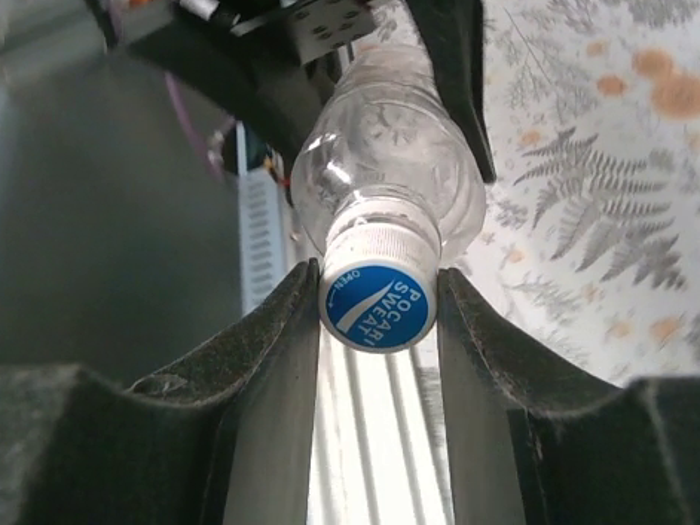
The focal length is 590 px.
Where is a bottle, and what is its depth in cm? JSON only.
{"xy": [390, 203], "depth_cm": 15.4}
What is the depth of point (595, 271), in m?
0.412
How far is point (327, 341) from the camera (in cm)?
44.8
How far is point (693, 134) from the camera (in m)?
0.442
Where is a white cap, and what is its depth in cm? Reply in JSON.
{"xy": [379, 274], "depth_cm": 13.2}
